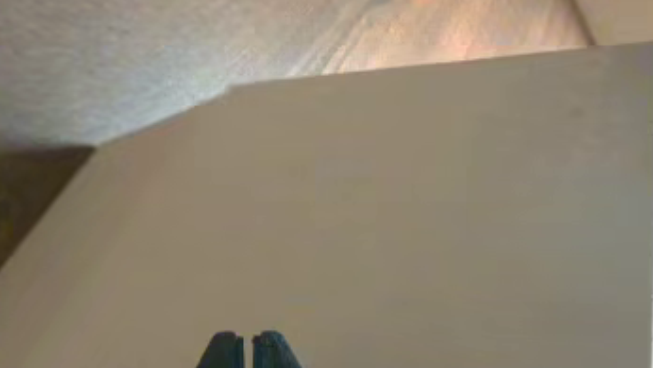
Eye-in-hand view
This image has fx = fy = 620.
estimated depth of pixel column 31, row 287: 8 inches
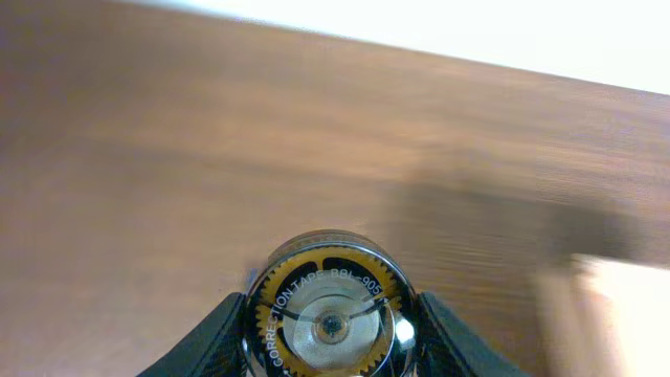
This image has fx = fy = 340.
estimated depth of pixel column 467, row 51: 14 inches
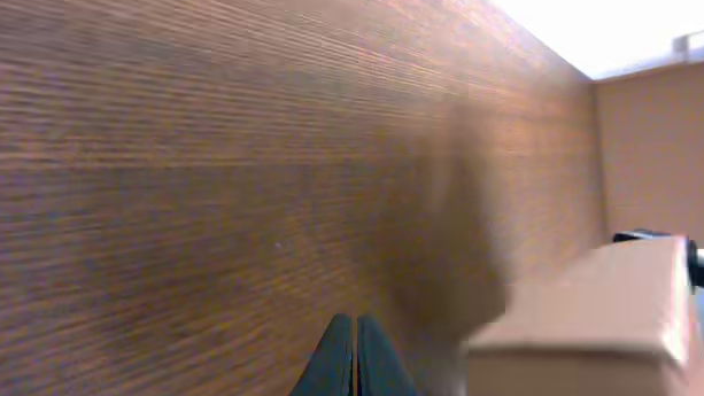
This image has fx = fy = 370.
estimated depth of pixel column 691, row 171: 27 inches
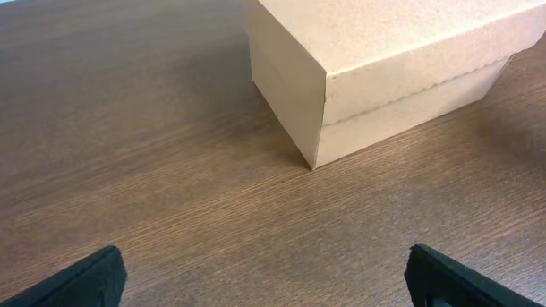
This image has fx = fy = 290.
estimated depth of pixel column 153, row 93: 12 inches
